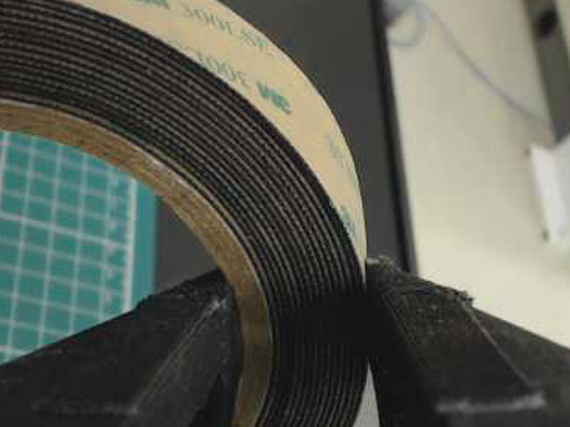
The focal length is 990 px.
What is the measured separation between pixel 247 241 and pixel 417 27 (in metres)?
1.844

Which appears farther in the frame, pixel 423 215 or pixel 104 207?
pixel 423 215

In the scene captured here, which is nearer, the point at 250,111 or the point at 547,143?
the point at 250,111

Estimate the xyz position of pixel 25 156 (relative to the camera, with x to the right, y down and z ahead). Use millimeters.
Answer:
(-95, -21, 365)

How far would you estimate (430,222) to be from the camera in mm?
1642

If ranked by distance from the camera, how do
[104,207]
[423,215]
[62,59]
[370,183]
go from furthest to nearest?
[423,215]
[370,183]
[104,207]
[62,59]

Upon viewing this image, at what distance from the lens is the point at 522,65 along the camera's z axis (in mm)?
2070

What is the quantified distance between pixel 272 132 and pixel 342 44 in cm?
38.1

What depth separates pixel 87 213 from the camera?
14.40 inches

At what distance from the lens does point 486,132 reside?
73.63 inches

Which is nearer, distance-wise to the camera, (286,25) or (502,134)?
(286,25)

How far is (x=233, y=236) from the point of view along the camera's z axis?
14.3cm

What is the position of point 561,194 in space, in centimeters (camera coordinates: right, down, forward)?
(51.3, -3.5, 181.8)

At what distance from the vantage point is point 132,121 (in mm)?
134

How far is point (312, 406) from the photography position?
15.6 centimetres

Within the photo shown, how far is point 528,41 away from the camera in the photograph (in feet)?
7.023

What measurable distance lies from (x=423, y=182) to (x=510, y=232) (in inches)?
7.65

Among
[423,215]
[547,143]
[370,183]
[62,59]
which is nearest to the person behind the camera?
[62,59]

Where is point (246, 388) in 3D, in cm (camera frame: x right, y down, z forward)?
(-0.6, 2.8, 15.5)

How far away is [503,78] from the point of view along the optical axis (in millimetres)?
2008

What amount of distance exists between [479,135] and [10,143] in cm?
156.2
